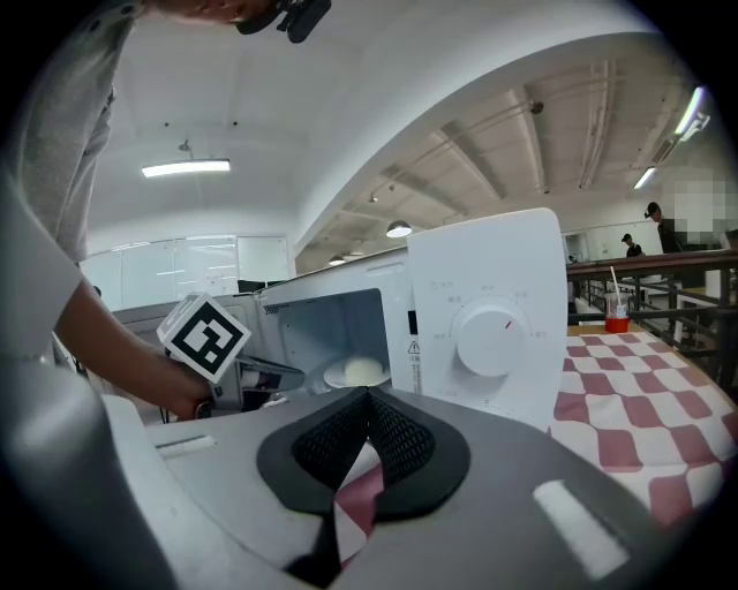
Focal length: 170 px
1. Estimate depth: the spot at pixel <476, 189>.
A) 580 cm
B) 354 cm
B) 354 cm
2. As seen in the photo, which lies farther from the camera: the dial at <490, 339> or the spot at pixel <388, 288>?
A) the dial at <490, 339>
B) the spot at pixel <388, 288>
B) the spot at pixel <388, 288>
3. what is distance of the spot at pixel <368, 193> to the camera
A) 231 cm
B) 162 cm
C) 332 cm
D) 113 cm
C) 332 cm
